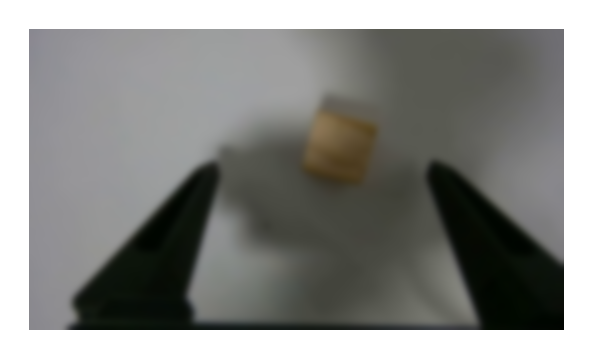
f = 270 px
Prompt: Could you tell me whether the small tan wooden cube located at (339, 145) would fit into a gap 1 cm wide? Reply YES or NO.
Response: NO

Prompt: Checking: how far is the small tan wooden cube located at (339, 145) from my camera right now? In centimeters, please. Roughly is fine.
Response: approximately 11 cm

